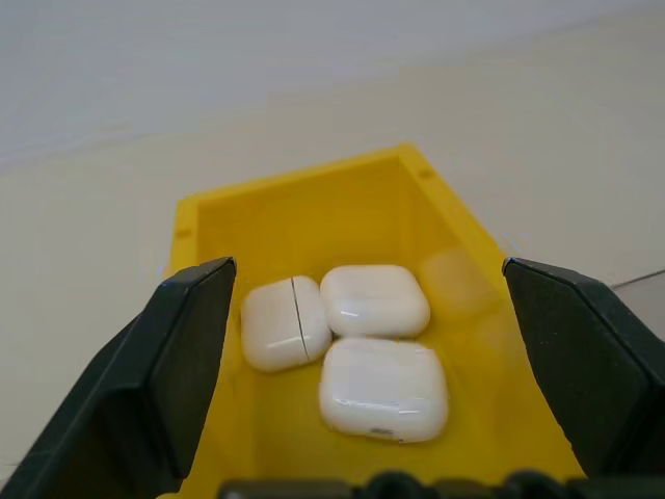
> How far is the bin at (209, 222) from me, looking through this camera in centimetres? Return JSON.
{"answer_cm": 18.9}
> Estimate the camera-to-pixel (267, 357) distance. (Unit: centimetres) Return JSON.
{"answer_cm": 18.7}
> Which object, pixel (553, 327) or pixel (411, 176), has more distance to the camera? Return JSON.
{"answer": "pixel (411, 176)"}
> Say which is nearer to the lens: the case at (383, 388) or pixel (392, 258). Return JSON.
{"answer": "case at (383, 388)"}
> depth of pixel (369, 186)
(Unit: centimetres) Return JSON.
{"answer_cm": 20.2}
